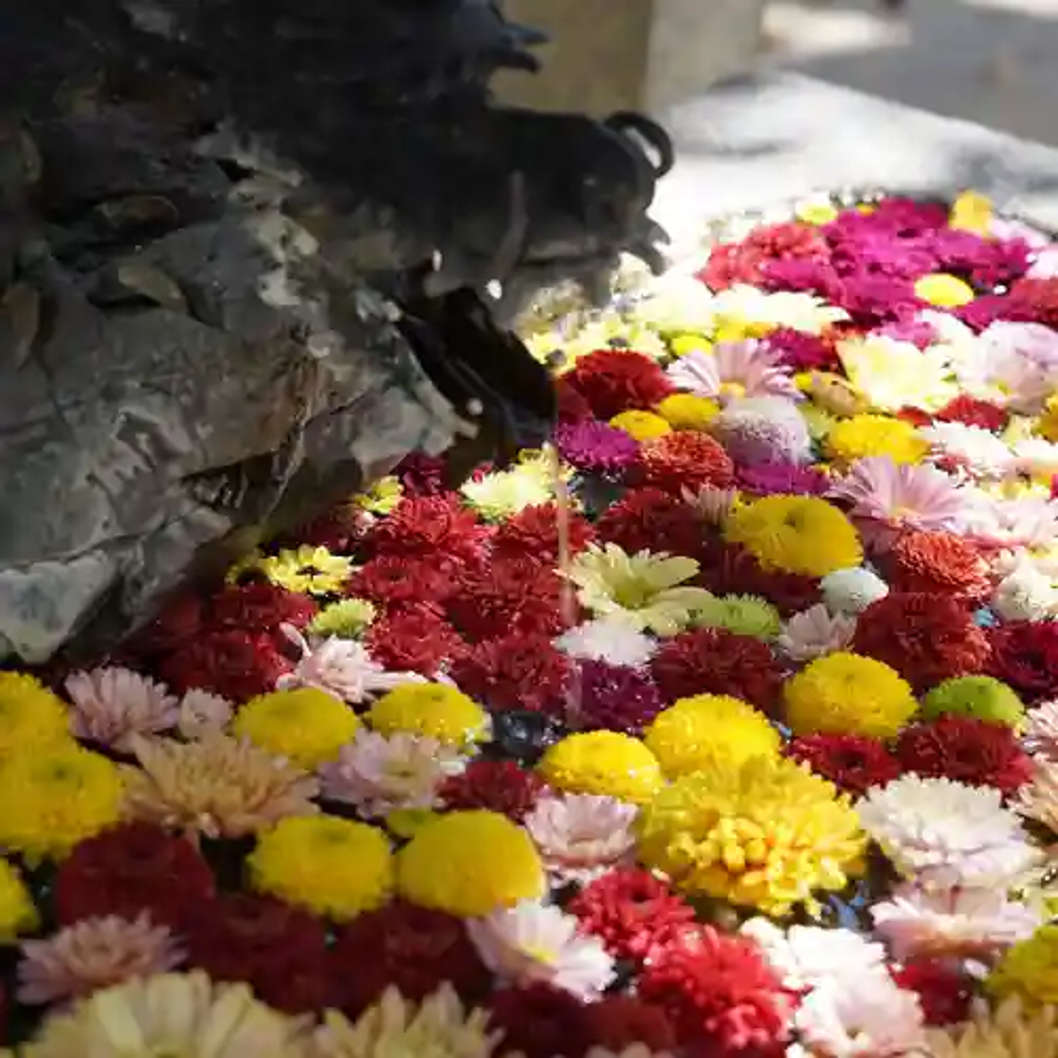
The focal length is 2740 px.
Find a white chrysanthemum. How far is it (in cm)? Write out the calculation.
Pixel: (946, 832)
Endpoints: (858, 805), (1035, 860)
Apparent size = sqrt((1035 - 858)^2 + (860 - 805)^2) = 185 px
Actual size ≈ 6.5 cm
Depth = focal length * actual size / apparent size = 2740 * 6.5 / 185 = 96.3 cm
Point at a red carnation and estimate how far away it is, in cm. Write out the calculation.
Pixel: (132, 877)
Endpoints: (56, 881), (212, 872)
Apparent size = sqrt((212 - 56)^2 + (881 - 872)^2) = 156 px
Actual size ≈ 5.2 cm
Depth = focal length * actual size / apparent size = 2740 * 5.2 / 156 = 91.3 cm
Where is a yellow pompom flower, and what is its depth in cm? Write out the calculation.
Pixel: (754, 834)
Endpoints: (637, 826), (866, 845)
Apparent size = sqrt((866 - 637)^2 + (845 - 826)^2) = 230 px
Actual size ≈ 7.9 cm
Depth = focal length * actual size / apparent size = 2740 * 7.9 / 230 = 94.1 cm
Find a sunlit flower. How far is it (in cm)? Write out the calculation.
Pixel: (542, 949)
Endpoints: (468, 923), (612, 974)
Apparent size = sqrt((612 - 468)^2 + (974 - 923)^2) = 153 px
Actual size ≈ 5.0 cm
Depth = focal length * actual size / apparent size = 2740 * 5.0 / 153 = 89.5 cm
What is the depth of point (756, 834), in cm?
93.5
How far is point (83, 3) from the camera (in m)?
0.889
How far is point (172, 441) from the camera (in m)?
0.966
